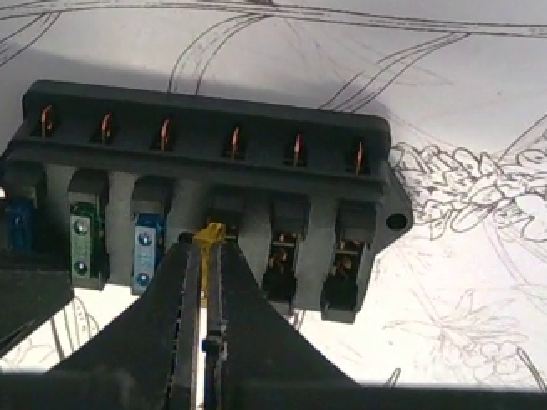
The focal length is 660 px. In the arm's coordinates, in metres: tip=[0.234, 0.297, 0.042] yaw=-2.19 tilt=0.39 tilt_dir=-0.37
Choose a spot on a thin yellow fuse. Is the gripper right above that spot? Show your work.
Thin yellow fuse: pixel (211, 235)
Going straight down, the gripper lands at: (193, 230)
Offset right in the image ~ 0.005 m
Offset up in the image ~ 0.005 m
Image right, in the arm's axes = (cos(yaw), sin(yaw)) = (cos(-2.19), sin(-2.19)) = (-0.580, -0.814)
Image up, in the arm's axes = (-sin(yaw), cos(yaw)) = (0.814, -0.580)
Move = offset right * image right + offset up * image up = 0.005 * (-0.580, -0.814) + 0.005 * (0.814, -0.580) = (0.001, -0.007) m
Target = tip + move = (0.234, 0.297) + (0.001, -0.007) = (0.235, 0.290) m
Length of the move = sqrt(0.001**2 + (-0.007)**2) = 0.007 m
Lined up (within 0.02 m)? 0.007 < 0.02, so yes
